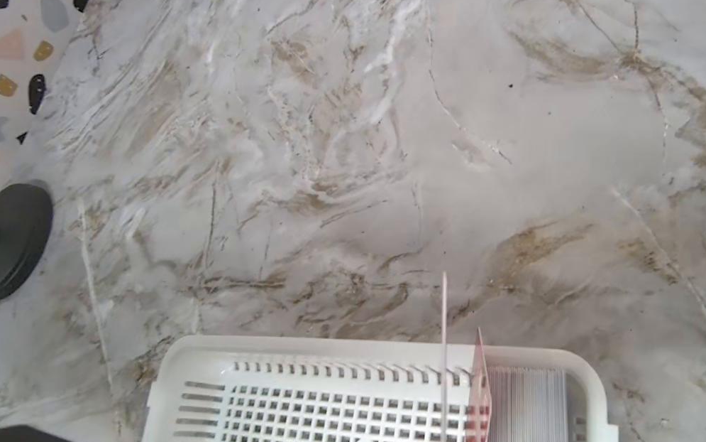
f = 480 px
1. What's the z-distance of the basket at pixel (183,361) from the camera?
0.332 m
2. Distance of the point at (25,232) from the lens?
0.530 m
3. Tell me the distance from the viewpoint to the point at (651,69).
0.262 m
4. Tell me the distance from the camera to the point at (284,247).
0.366 m
